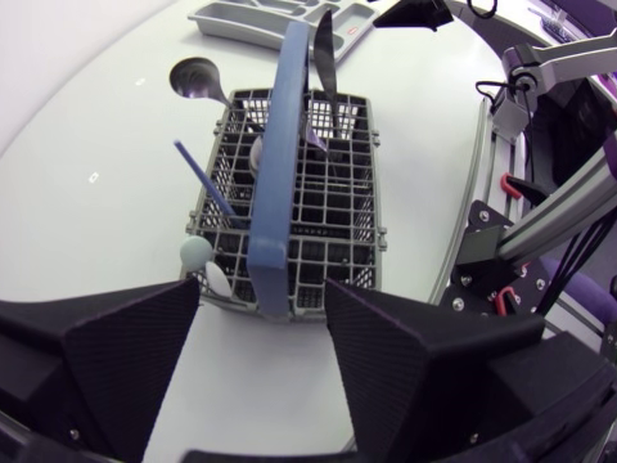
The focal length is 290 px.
depth to pixel 36,144: 39.2 centimetres
camera range to pixel 337,443: 26.0 centimetres
pixel 102,344 depth from viewpoint: 4.4 centimetres
estimated depth of pixel 472,71: 51.3 centimetres
estimated depth of pixel 40,314: 3.6 centimetres
pixel 503,302 camera depth: 26.8 centimetres
pixel 73,206 depth from viewpoint: 34.6 centimetres
range pixel 102,344 to pixel 40,314: 1.4 centimetres
